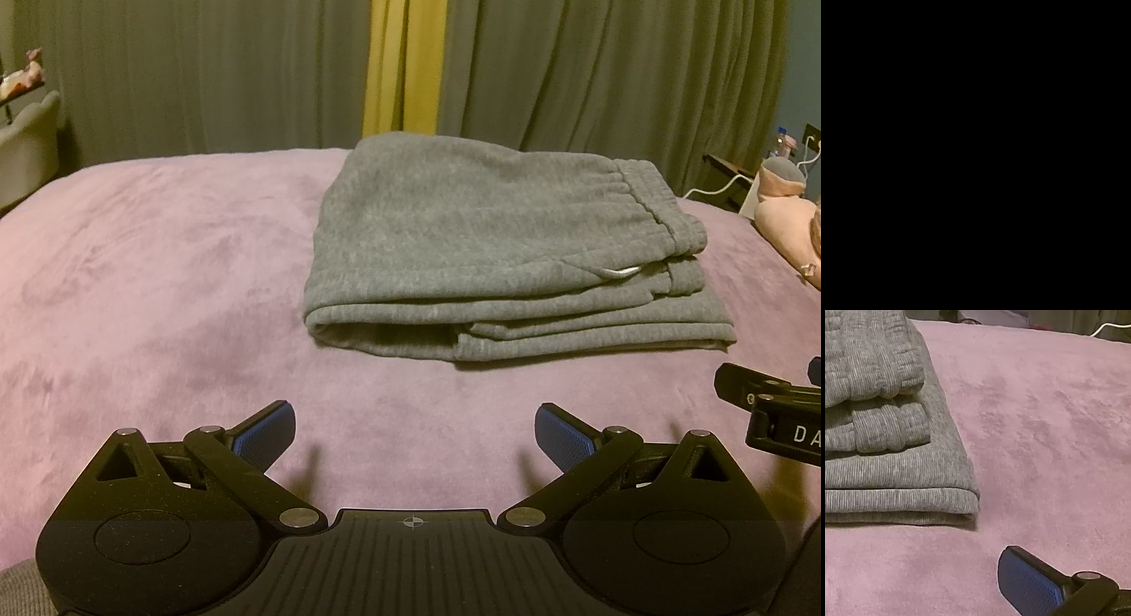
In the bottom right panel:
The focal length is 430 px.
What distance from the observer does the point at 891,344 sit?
0.301 m

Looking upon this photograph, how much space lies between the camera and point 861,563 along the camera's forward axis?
24.5cm

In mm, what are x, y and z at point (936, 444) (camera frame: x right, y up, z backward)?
(-30, 13, -307)

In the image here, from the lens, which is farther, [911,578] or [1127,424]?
[1127,424]

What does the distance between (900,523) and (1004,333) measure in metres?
0.434

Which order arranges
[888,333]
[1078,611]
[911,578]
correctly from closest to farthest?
[1078,611] < [911,578] < [888,333]

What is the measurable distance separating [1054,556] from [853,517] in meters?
0.150

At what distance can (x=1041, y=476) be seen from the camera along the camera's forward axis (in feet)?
1.246

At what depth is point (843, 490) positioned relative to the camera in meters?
0.254

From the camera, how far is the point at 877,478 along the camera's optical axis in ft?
0.873

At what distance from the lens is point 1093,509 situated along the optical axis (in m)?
0.365

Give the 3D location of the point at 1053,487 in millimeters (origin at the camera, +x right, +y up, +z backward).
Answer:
(68, -21, -374)

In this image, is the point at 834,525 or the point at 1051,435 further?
the point at 1051,435

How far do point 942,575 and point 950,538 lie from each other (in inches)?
1.25

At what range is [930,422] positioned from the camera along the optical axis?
0.315m

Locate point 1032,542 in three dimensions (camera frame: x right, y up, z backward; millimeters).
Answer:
(42, -59, -315)

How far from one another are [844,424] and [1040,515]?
16.9 cm

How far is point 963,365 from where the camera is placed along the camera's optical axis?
19.66 inches

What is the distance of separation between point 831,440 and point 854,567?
0.278ft

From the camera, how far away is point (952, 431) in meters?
0.324

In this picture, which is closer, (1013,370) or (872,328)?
(872,328)

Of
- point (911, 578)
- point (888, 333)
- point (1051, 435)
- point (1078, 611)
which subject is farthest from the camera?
point (1051, 435)

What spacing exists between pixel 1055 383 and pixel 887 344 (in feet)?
0.898
